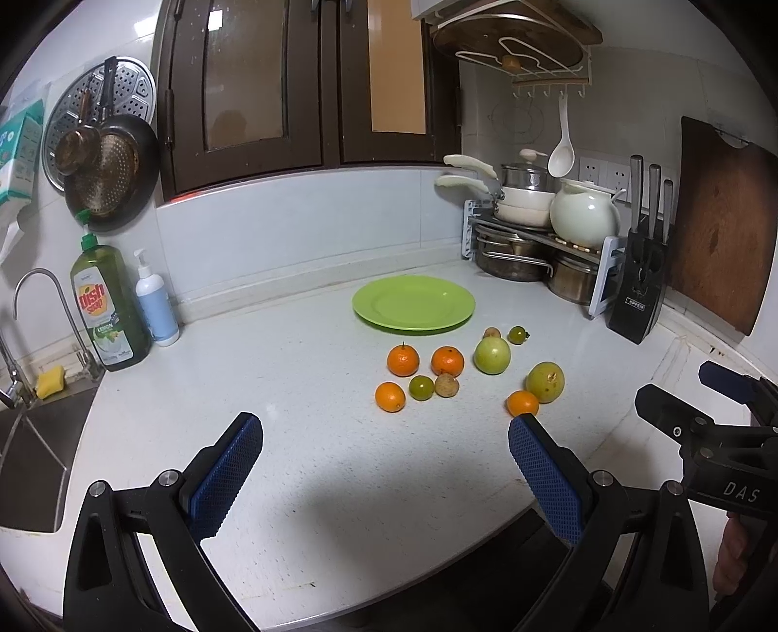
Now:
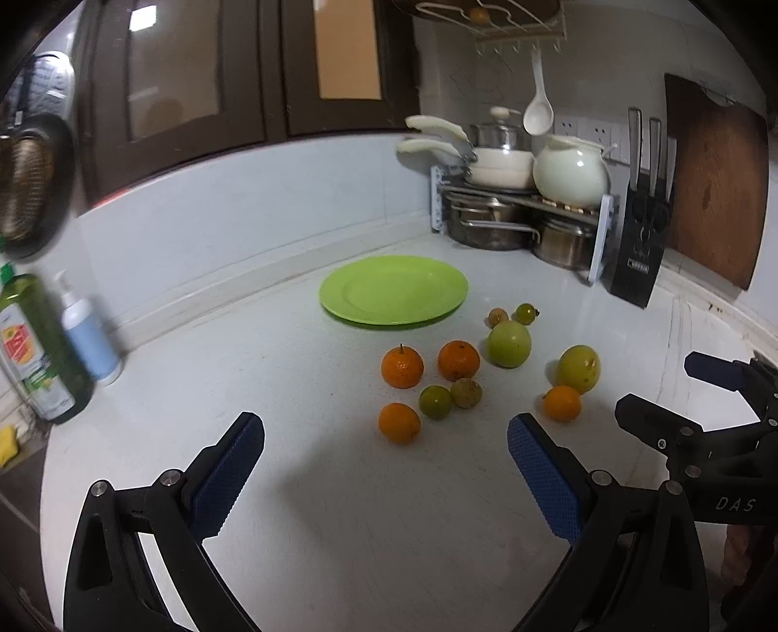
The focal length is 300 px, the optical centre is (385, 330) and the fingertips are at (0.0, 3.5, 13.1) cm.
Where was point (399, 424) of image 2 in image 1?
[388, 396]
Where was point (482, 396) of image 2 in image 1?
[458, 390]
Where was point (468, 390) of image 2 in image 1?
[447, 382]
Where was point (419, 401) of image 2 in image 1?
[409, 385]
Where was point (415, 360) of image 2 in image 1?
[413, 356]
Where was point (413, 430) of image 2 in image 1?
[398, 402]
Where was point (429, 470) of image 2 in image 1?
[404, 433]
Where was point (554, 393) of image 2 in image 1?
[516, 395]
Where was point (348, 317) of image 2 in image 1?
[372, 320]
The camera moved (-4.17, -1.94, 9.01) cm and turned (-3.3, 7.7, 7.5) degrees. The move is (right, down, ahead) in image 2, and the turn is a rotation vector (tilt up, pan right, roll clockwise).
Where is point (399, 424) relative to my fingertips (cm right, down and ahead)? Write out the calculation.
Same point in image 1: (388, 396)
Lens distortion: small
Without the rotation = (388, 396) rotated by (3.3, -7.7, -7.5) degrees = (355, 380)
Shift in x = 355 - 399 = -44 px
Pixels from centre = 355 - 385 = -30 px
Depth = (focal length × move right - pixels from centre × move ahead) / shift = (300 × (-4.17) - (-30) × 9.01) / (-44) = (-1251 - (-270.3)) / (-44) = -980.7 / (-44) = 22.3 cm
Right of the camera ≈ 1.0 cm
Down from the camera ≈ 7.3 cm
From the fingertips = (right, down, depth) - fingertips = (1.0, 7.3, 22.3) - (0.0, 3.5, 13.1) = (1.0, 3.8, 9.2) cm
Would the fingertips close on that exact spot? no
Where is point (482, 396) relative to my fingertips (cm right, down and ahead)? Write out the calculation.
Same point in image 1: (458, 390)
Lens distortion: small
Without the rotation = (458, 390) rotated by (3.3, -7.7, -7.5) degrees = (422, 364)
Shift in x = 422 - 482 = -60 px
Pixels from centre = 422 - 385 = 37 px
Depth = (focal length × move right - pixels from centre × move ahead) / shift = (300 × (-4.17) - 37 × 9.01) / (-60) = (-1251 - 333.37) / (-60) = -1584.37 / (-60) = 26.4 cm
Right of the camera ≈ 8.9 cm
Down from the camera ≈ 6.1 cm
From the fingertips = (right, down, depth) - fingertips = (8.9, 6.1, 26.4) - (0.0, 3.5, 13.1) = (8.9, 2.6, 13.3) cm
Would the fingertips close on that exact spot? no
